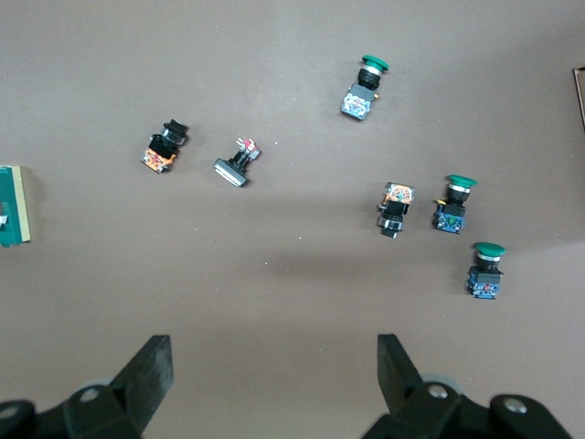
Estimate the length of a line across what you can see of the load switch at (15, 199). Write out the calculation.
True size ≈ 12.3 cm
Endpoints: (15, 165), (15, 244)
Size in pixels = 244 − 165 = 79 px
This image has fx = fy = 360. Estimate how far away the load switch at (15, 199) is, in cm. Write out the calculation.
Depth = focal length × true size ÷ size in pixels = 360 × 12.3 ÷ 79 = 56.1 cm
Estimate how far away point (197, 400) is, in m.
0.619
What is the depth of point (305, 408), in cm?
60.6
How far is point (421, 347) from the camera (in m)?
0.566
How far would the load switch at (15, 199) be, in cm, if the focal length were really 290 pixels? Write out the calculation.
Depth = focal length × true size ÷ size in pixels = 290 × 12.3 ÷ 79 = 45.2 cm
